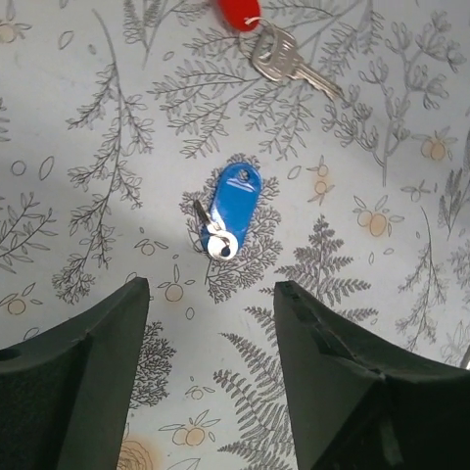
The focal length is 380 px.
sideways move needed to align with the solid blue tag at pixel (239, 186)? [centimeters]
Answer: 1.4 to the right
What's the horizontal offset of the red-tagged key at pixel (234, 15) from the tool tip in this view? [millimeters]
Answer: 11 to the right
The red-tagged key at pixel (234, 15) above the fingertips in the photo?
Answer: yes
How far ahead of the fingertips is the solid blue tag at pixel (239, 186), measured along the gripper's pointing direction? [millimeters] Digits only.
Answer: 61
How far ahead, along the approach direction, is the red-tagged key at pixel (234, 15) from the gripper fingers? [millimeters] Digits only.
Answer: 110
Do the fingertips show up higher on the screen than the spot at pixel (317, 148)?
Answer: no
